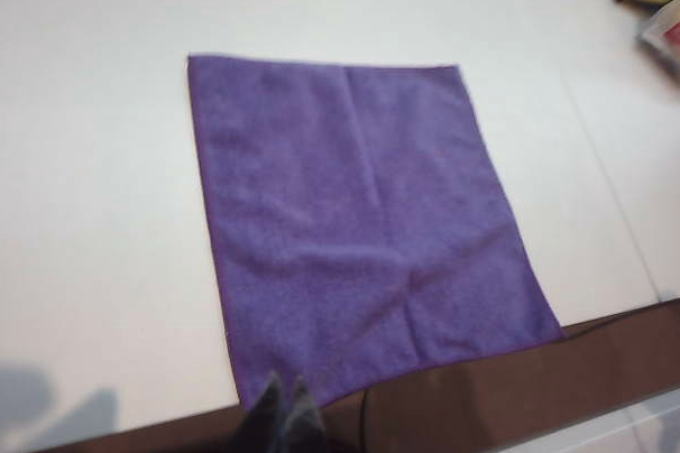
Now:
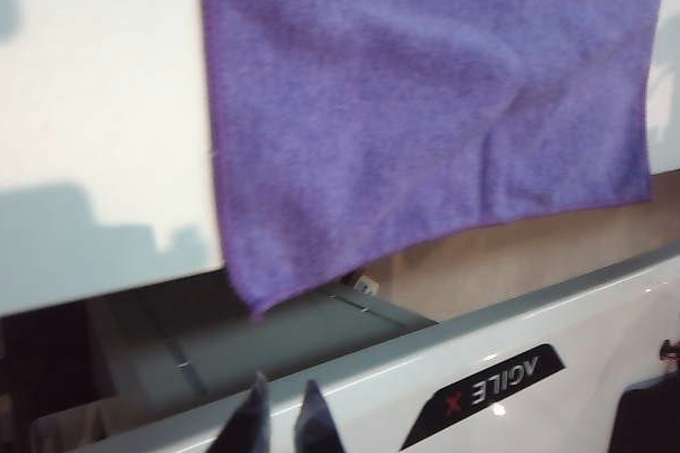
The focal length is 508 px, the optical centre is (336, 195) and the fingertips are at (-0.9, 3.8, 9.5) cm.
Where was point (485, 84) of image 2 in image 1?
[382, 273]
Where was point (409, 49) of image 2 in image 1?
[330, 263]
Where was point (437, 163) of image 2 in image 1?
[371, 325]
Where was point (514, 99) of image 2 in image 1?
[408, 279]
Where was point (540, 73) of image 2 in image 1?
[419, 262]
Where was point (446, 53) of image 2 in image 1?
[353, 260]
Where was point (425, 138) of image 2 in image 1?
[352, 308]
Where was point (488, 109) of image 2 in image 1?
[389, 286]
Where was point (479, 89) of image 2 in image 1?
[380, 276]
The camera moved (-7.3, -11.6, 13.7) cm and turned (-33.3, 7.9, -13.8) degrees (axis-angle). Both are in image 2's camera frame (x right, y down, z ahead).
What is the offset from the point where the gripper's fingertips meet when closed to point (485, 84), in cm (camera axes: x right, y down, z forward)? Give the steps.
Same point in image 1: (382, 273)
Lens distortion: small
Without the rotation = (382, 273) rotated by (33.3, -7.9, 13.8) degrees = (328, -34)
Parallax in x = 328 − 485 = -157 px
Pixels from centre = 328 − 336 = -8 px
Depth = (focal length × move right − pixels from centre × move ahead) ÷ parallax = (508 × (-7.3) − (-8) × 13.7) ÷ (-157) = (-3708.4 − (-109.6)) ÷ (-157) = -3598.8 ÷ (-157) = 22.9 cm
Right of the camera = (x − centre x) × depth ÷ focal length = (485 − 336) × 22.9 ÷ 508 = 6.7 cm
Down from the camera = (y − centre y) × depth ÷ focal length = (84 − 195) × 22.9 ÷ 508 = -5.0 cm
From the fingertips = (right, down, depth) − fingertips = (6.7, -5.0, 22.9) − (-0.9, 3.8, 9.5) = (7.6, -8.8, 13.4) cm
Would closing now pinch that exact spot? no
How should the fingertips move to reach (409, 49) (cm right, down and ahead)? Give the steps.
Same point in image 1: (330, 263)
Lens distortion: small
Without the rotation = (330, 263) rotated by (33.3, -7.9, 13.8) degrees = (275, -61)
Parallax in x = 275 − 409 = -134 px
Pixels from centre = 275 − 336 = -61 px
Depth = (focal length × move right − pixels from centre × move ahead) ÷ parallax = (508 × (-7.3) − (-61) × 13.7) ÷ (-134) = (-3708.4 − (-835.7)) ÷ (-134) = -2872.7 ÷ (-134) = 21.4 cm
Right of the camera = (x − centre x) × depth ÷ focal length = (409 − 336) × 21.4 ÷ 508 = 3.1 cm
Down from the camera = (y − centre y) × depth ÷ focal length = (49 − 195) × 21.4 ÷ 508 = -6.2 cm
From the fingertips = (right, down, depth) − fingertips = (3.1, -6.2, 21.4) − (-0.9, 3.8, 9.5) = (4.0, -10.0, 11.9) cm
Would closing now pinch that exact spot? no
